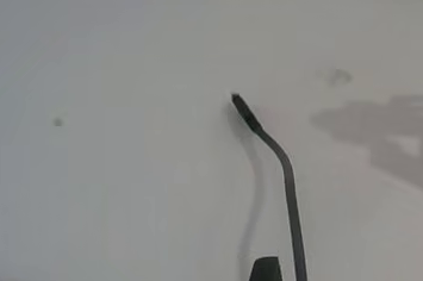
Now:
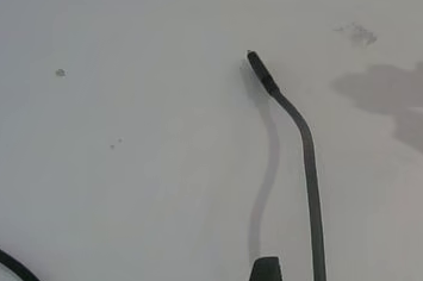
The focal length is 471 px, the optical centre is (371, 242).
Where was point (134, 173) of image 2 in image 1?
[128, 211]
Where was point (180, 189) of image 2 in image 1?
[172, 224]
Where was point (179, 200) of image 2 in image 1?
[171, 234]
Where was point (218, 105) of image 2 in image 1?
[206, 145]
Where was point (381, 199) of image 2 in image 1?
[362, 223]
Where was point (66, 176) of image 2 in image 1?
[64, 218]
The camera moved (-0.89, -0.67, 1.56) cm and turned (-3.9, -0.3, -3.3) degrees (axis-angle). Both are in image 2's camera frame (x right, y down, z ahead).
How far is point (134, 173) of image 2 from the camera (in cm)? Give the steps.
Match in image 1: (128, 211)
Lens distortion: small
With the camera's turn undone = (128, 211) rotated by (3.9, 0.3, 3.3) degrees = (132, 165)
Shift in y = 165 - 173 = -8 px, too small to triangulate
Depth by eye ~ 26.2 cm
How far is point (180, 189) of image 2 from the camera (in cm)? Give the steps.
Match in image 1: (172, 224)
Lens distortion: small
With the camera's turn undone = (172, 224) rotated by (3.9, 0.3, 3.3) degrees = (176, 180)
Shift in y = 180 - 189 = -9 px, too small to triangulate
Depth by eye ~ 26.0 cm
